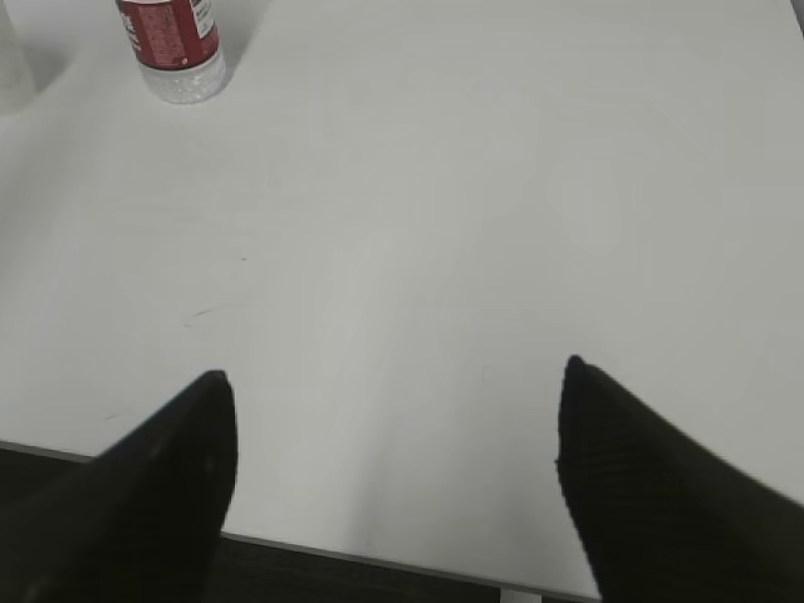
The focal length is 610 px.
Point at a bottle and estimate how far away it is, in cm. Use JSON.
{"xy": [172, 44], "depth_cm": 45.5}
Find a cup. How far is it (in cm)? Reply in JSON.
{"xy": [9, 70], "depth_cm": 46.3}
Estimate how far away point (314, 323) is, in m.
0.383
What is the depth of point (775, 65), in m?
0.548
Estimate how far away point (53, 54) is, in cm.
52.3
